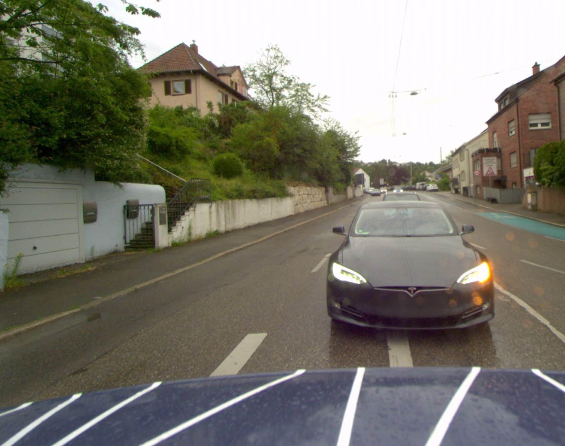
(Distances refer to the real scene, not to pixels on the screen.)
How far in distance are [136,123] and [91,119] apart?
1176 mm

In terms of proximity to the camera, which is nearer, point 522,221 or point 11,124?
point 11,124

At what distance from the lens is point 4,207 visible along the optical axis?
356 inches

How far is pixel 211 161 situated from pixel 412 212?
1707 cm

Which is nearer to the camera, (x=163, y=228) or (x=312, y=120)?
(x=163, y=228)

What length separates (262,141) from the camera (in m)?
22.0

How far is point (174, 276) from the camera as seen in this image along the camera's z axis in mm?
8904

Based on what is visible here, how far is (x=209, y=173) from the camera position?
19.6 metres

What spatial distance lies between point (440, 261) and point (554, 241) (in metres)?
9.24

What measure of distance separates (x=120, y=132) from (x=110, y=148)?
1.11 m

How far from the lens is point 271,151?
21.0 metres

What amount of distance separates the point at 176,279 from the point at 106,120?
4.93 meters

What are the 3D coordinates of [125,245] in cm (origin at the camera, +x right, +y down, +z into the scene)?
(-472, 66, 1237)

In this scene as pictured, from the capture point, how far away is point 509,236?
1077 cm

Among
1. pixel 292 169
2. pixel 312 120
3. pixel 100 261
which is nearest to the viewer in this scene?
pixel 100 261

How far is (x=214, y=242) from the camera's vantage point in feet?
46.1

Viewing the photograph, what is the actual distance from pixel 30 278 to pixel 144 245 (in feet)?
10.2

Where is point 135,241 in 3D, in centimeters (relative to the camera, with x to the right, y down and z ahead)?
(-456, 53, 1270)

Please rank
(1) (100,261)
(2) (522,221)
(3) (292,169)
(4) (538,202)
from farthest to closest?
1. (3) (292,169)
2. (4) (538,202)
3. (2) (522,221)
4. (1) (100,261)

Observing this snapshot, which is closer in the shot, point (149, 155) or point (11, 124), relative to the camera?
point (11, 124)

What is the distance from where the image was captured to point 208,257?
11.0m

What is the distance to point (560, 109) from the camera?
18.0m

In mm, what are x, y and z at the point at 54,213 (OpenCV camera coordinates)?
(-5437, -308, 10088)
